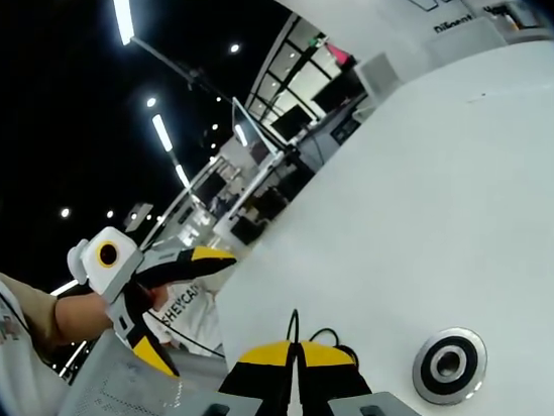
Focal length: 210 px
Can you measure the spot at 414,252 to the wheel at pixel 449,362?
A) 10.9 centimetres
B) 3.1 centimetres
C) 5.9 centimetres
Answer: A)
Report the depth value at the wheel at pixel 449,362.
A) 5.5 centimetres
B) 3.5 centimetres
C) 2.2 centimetres
D) 1.4 centimetres
Answer: A)
What's the distance to the spot at 397,138 from the camera position?
A) 10.8 centimetres
B) 67.2 centimetres
C) 36.5 centimetres
D) 19.8 centimetres
Answer: C)
In this picture, how far from the camera is the spot at 278,91?
A) 388.7 centimetres
B) 221.0 centimetres
Answer: A)
How far from the camera would you say the spot at 376,164 is?
A) 35.2 centimetres
B) 324.5 centimetres
C) 154.8 centimetres
D) 73.8 centimetres
Answer: A)
Could you work out the distance between the spot at 322,291 and the spot at 278,91?
A) 443.0 centimetres
B) 949.5 centimetres
C) 2035.1 centimetres
D) 206.7 centimetres
Answer: A)
